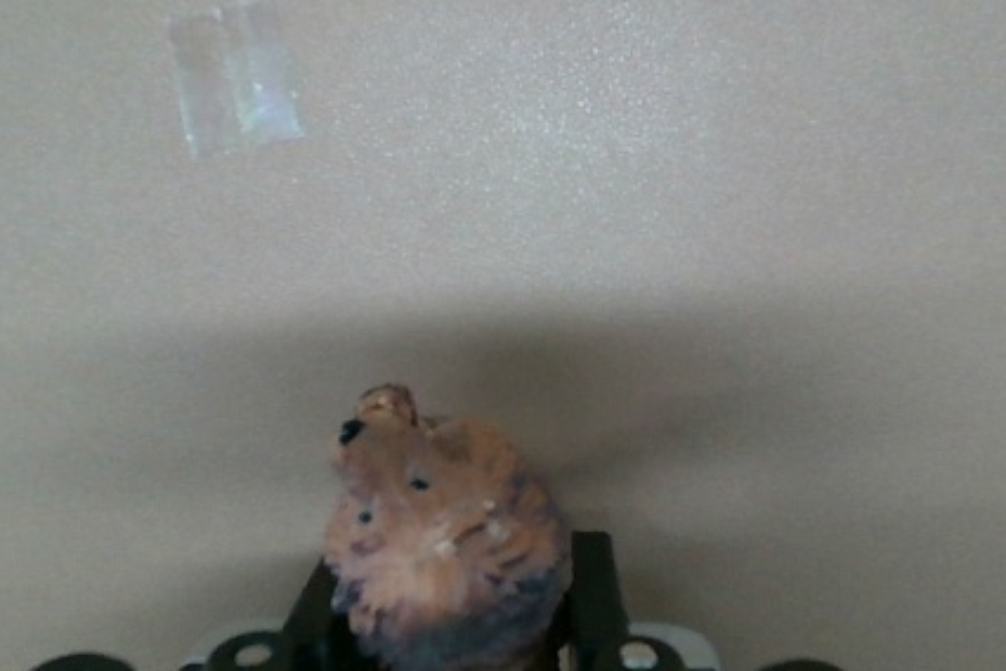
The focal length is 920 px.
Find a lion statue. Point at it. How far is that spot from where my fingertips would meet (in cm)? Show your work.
Where the fingertips would meet: at (469, 585), depth ~ 16.4 cm
Lion statue: at (442, 544), depth ~ 11.3 cm
Forward = object depth - fingertip depth = 11.3 - 16.4 = -5.1 cm
Right of the fingertips ~ 0.0 cm
Down from the fingertips ~ -2.5 cm
Straight-line distance = sqrt(forward**2 + right**2 + down**2) = sqrt((-5.1)**2 + 0.0**2 + (-2.5)**2) = 5.7 cm
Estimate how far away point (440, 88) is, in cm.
18.0
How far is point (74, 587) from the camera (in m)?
0.18
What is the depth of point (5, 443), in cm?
18.1
